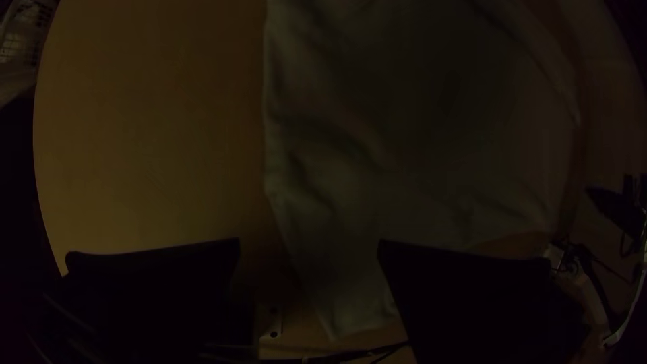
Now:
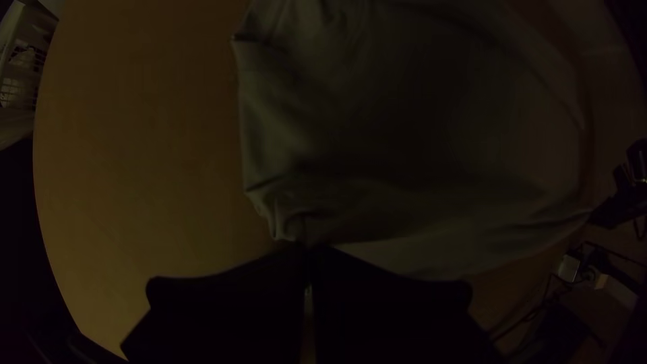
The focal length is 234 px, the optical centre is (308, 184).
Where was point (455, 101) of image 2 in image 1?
[455, 65]
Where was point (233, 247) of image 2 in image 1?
[238, 173]
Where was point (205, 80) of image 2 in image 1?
[229, 17]
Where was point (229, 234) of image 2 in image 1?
[236, 160]
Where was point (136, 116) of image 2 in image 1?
[154, 46]
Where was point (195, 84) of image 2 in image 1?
[219, 20]
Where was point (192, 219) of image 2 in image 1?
[200, 144]
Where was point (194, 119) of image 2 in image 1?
[214, 49]
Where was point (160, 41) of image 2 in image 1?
out of view
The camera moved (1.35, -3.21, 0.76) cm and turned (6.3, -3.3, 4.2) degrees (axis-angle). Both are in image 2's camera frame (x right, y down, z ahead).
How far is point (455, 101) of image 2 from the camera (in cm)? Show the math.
Match in image 1: (455, 65)
Lens distortion: too large to triangulate
Depth ≈ 16.2 cm
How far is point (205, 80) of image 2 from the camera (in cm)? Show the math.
Match in image 1: (229, 17)
Lens distortion: too large to triangulate
Depth ≈ 14.4 cm
